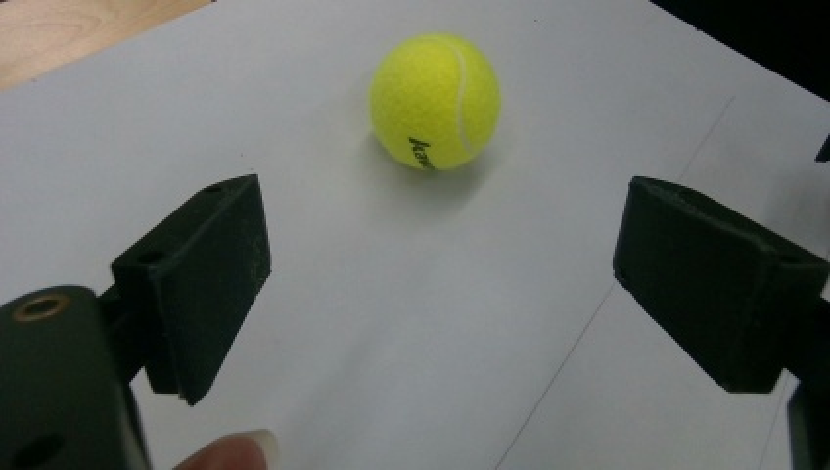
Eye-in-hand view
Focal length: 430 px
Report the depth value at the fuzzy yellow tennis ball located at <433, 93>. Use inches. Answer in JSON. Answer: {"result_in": 7.3}
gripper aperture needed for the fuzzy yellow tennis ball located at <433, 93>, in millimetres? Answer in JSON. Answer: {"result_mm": 61}
